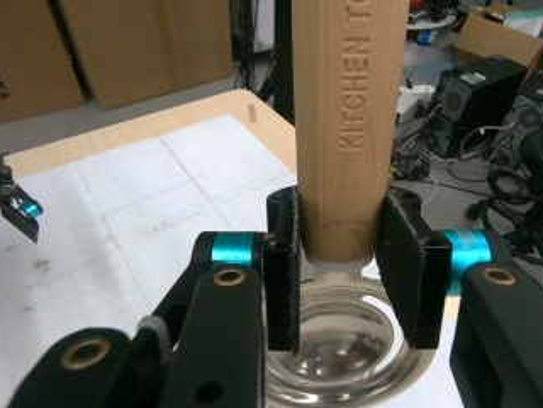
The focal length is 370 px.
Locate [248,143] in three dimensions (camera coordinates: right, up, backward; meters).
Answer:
(-0.036, 0.099, -0.609)

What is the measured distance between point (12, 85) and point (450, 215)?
1913mm

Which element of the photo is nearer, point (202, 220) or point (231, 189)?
point (202, 220)

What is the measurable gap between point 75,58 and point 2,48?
0.286m

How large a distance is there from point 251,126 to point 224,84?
152.9 cm

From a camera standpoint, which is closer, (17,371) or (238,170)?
(17,371)

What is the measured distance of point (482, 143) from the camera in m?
1.542

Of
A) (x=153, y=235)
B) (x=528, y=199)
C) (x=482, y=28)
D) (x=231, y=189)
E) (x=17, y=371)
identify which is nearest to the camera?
(x=17, y=371)

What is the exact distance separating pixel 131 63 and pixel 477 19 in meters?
2.004

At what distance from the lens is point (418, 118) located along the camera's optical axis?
180.3cm

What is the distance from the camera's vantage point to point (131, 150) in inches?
23.40

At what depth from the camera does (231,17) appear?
205.8 centimetres

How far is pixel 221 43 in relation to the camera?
1.964 metres

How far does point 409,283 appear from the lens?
0.079m

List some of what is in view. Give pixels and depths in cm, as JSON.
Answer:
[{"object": "wooden utensil handle", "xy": [350, 109], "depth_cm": 8.2}]

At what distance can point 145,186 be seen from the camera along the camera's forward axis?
21.07 inches

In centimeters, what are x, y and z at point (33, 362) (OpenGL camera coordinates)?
(-22.1, -14.8, -36.1)

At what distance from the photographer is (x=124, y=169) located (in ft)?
1.840
